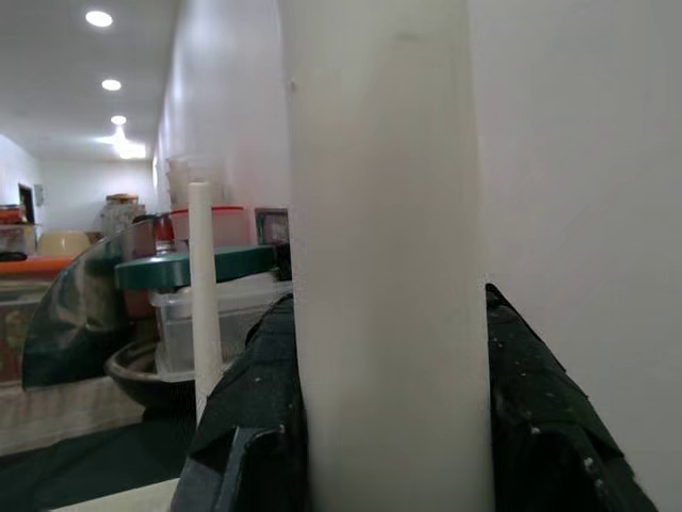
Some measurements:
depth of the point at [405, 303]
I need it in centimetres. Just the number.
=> 6
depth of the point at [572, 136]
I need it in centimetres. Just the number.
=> 31
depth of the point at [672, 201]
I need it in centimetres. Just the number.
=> 25
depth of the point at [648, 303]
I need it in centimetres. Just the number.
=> 27
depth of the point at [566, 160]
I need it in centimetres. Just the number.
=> 31
